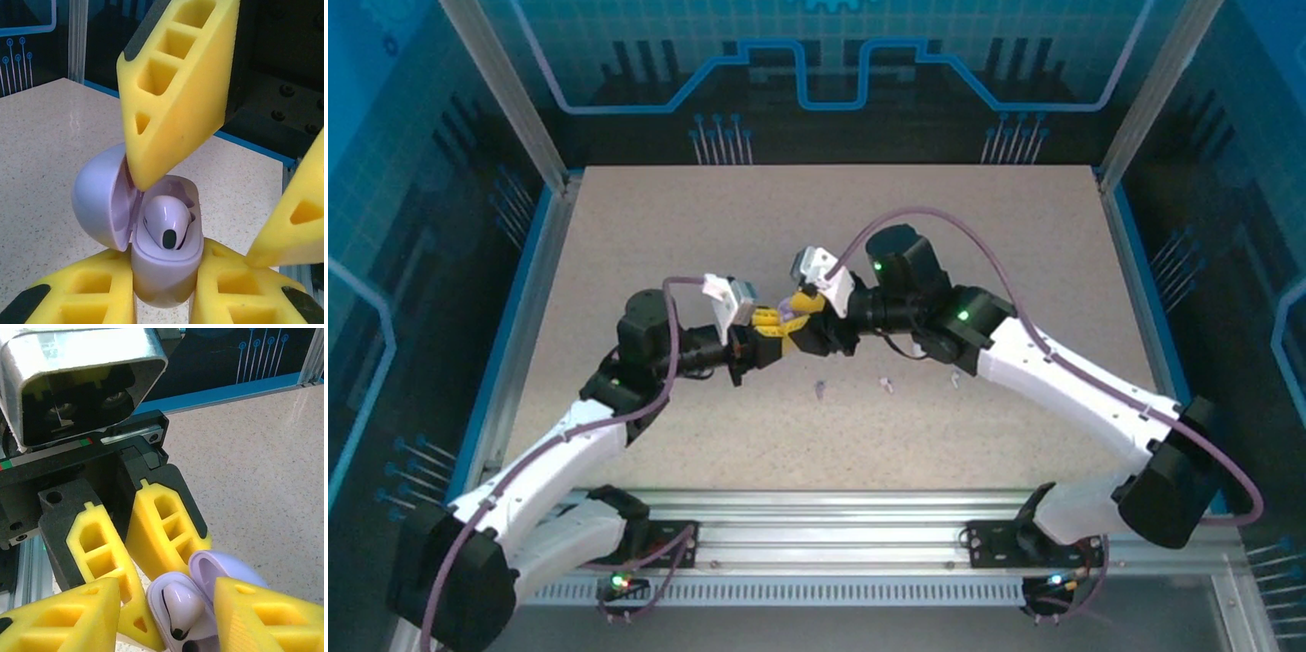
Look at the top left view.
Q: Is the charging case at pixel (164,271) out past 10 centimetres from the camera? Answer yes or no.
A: no
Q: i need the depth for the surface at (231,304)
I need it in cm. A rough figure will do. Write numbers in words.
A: six centimetres
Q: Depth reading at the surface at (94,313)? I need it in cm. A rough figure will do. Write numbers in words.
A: six centimetres
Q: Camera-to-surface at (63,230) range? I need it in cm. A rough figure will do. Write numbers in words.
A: thirty-eight centimetres
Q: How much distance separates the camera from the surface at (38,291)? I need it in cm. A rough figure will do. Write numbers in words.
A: six centimetres
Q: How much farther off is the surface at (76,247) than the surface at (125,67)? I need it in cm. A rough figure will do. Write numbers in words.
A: twenty-eight centimetres
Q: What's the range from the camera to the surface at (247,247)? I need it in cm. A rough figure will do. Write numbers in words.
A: forty-three centimetres
